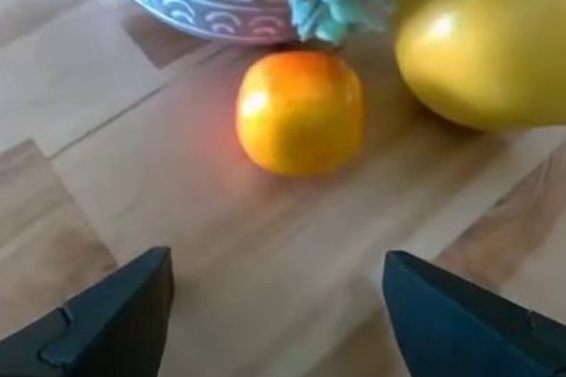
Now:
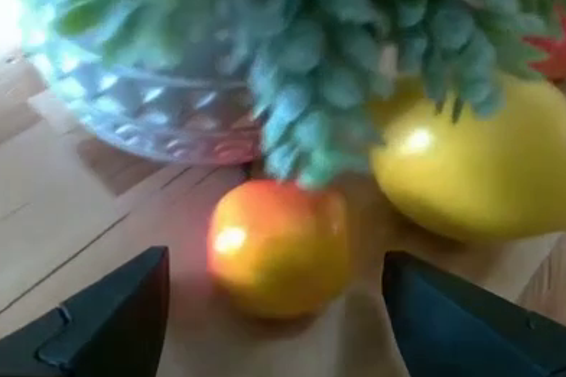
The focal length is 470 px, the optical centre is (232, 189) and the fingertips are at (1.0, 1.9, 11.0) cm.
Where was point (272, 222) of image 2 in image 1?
[292, 86]
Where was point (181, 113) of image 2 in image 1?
out of view
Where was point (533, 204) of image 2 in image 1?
[540, 93]
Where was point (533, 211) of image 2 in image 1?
[540, 100]
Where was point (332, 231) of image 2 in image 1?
[346, 100]
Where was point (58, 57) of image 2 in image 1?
out of view
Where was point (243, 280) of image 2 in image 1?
[263, 138]
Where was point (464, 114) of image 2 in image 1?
out of view
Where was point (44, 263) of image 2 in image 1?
[95, 117]
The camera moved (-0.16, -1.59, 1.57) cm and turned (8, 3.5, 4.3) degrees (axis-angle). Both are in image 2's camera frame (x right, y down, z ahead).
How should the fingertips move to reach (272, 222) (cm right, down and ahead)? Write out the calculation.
Match in image 1: (292, 86)
Lens distortion: small
Corrected for the turn = (292, 86) rotated by (-8, -3.5, -4.3) degrees = (257, 150)
Shift in y = 150 − 222 = -72 px
Pixels from centre = 150 − 189 = -39 px
Depth = (focal length × move down − pixels from centre × move ahead) / shift = (470 × (-1.59) − (-39) × 1.57) / (-72) = (-747.3 − (-61.23)) / (-72) = -686.07 / (-72) = 9.5 cm
Right of the camera = (x − centre x) × depth / focal length = (272 − 232) × 9.5 / 470 = 0.8 cm
Down from the camera = (y − centre y) × depth / focal length = (222 − 189) × 9.5 / 470 = 0.7 cm
Offset = (right, down, depth) − fingertips = (0.8, 0.7, 9.5) − (1.0, 1.9, 11.0) = (-0.2, -1.2, -1.5) cm
Between the fingers? maybe
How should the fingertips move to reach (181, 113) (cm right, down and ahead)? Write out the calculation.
Match in image 1: out of view, so can't triangulate
Depth ≈ 9.6 cm
Right of the camera = (x − centre x) × depth / focal length = (181 − 232) × 9.6 / 470 = -1.0 cm
Down from the camera = (y − centre y) × depth / focal length = (113 − 189) × 9.6 / 470 = -1.6 cm
Offset = (right, down, depth) − fingertips = (-1.0, -1.6, 9.6) − (1.0, 1.9, 11.0) = (-2.0, -3.5, -1.4) cm
Between the fingers? no
